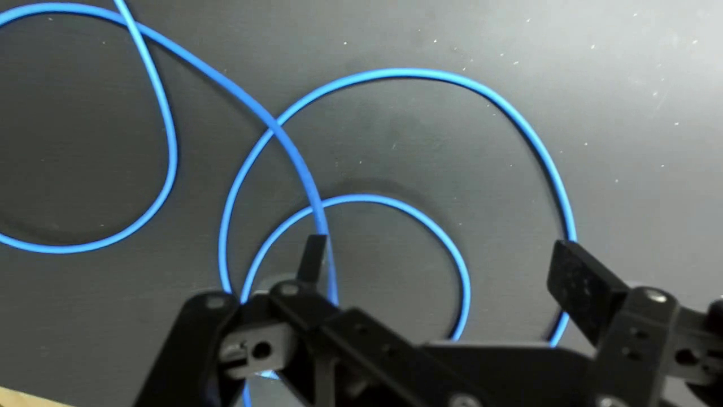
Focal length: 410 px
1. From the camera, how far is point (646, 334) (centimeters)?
Roughly 9.1 cm.
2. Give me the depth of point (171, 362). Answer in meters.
Close to 0.086 m.
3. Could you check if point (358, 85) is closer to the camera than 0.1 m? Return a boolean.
false
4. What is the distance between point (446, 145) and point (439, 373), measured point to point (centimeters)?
About 26.1 cm, straight-line.
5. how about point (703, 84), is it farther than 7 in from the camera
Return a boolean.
true
